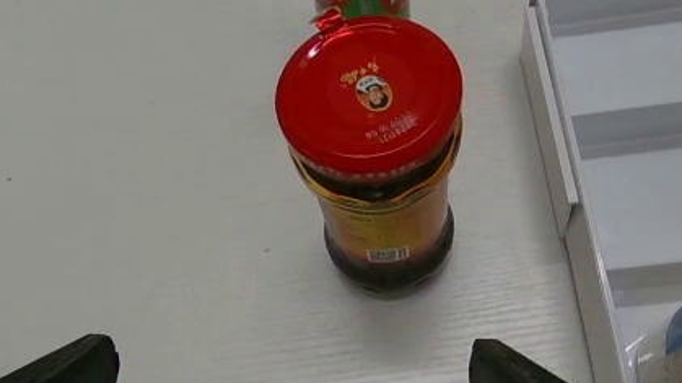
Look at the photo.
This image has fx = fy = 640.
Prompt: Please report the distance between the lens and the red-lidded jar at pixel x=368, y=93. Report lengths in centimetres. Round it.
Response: 22

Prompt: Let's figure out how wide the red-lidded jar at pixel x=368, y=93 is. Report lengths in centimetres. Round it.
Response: 6

